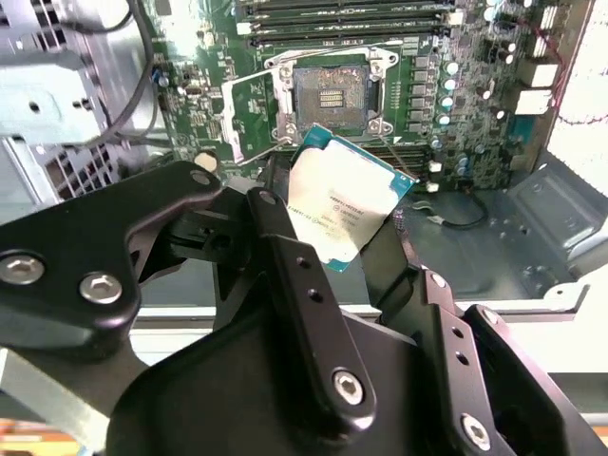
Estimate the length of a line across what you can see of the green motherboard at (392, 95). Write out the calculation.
Real span ~ 29.9 cm
Endpoints: (160, 95), (549, 95)
Span in the image = 549 - 160 = 389 px
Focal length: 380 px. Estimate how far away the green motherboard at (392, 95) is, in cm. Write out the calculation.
Depth = focal length * real span / span in the image = 380 * 29.9 / 389 = 29.2 cm
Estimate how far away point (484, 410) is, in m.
0.073
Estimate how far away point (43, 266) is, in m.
0.061
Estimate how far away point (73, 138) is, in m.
0.244
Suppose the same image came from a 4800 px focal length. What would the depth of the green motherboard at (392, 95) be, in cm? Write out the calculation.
Depth = focal length * real span / span in the image = 4800 * 29.9 / 389 = 368.9 cm
